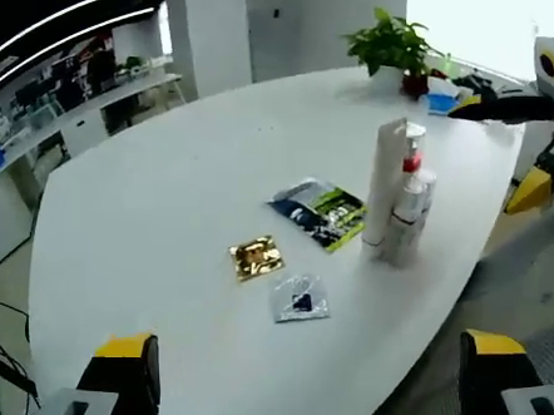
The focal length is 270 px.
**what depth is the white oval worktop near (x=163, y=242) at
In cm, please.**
39.7cm

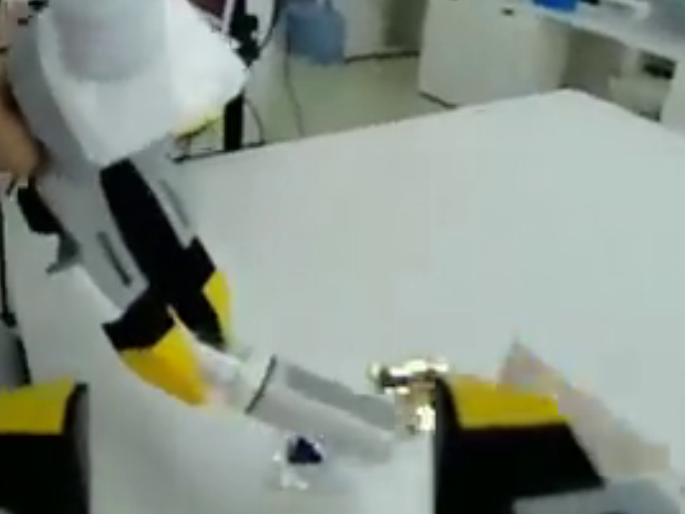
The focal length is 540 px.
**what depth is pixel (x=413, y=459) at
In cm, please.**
32.5cm

